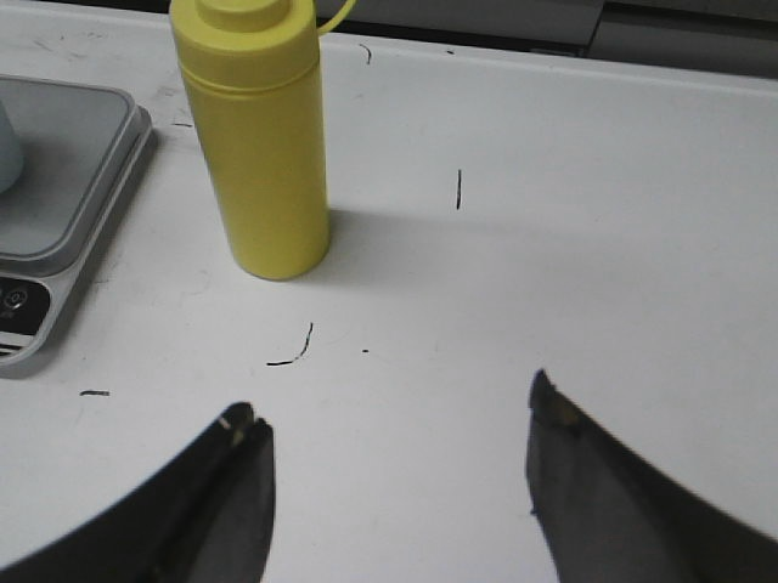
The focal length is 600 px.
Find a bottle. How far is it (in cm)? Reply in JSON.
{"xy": [247, 51], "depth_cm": 24.4}
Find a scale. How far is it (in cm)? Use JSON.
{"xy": [85, 136], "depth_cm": 38.3}
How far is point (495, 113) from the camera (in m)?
0.473
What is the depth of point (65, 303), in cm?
33.8
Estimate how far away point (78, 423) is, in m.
0.317
